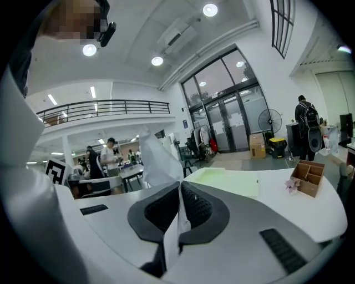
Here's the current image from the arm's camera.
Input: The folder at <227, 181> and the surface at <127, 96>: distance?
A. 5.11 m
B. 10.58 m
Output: A
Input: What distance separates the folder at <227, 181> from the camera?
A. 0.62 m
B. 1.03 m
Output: A
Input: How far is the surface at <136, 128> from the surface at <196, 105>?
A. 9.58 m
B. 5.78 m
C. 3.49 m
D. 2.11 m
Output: C
